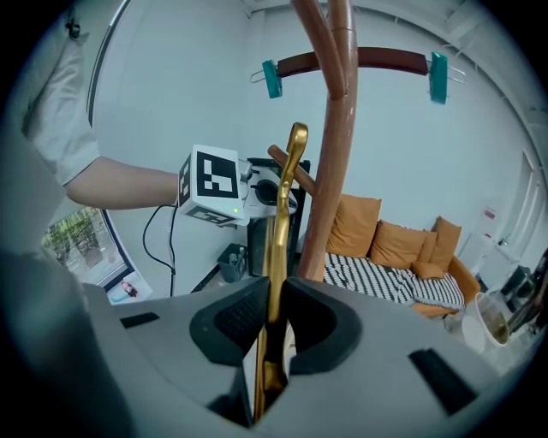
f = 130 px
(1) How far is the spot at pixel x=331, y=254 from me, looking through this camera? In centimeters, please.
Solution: About 102.8 centimeters
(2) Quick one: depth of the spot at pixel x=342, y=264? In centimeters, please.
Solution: About 91.7 centimeters
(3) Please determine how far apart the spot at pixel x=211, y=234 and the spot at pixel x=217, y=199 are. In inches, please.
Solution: About 39.7 inches
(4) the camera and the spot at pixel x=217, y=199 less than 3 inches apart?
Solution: Nope
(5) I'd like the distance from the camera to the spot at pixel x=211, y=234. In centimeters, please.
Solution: About 99.2 centimeters
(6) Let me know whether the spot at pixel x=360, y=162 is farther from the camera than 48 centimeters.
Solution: Yep
